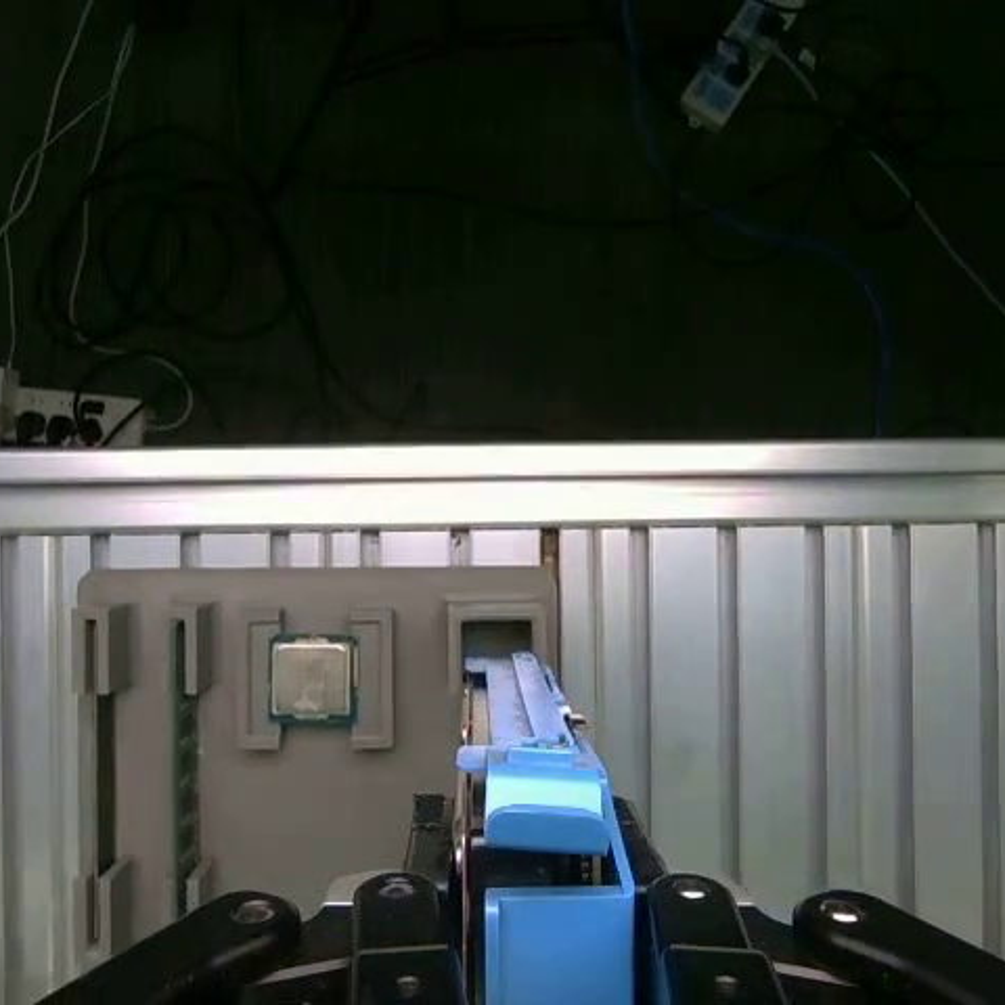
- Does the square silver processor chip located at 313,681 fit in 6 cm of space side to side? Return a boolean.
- True
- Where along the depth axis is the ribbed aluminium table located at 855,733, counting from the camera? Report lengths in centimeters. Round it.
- Approximately 37 cm.
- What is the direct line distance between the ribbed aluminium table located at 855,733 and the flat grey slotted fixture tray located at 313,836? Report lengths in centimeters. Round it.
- Approximately 25 cm.
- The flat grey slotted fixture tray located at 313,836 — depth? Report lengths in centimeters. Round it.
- Approximately 36 cm.
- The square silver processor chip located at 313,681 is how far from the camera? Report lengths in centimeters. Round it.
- Approximately 35 cm.
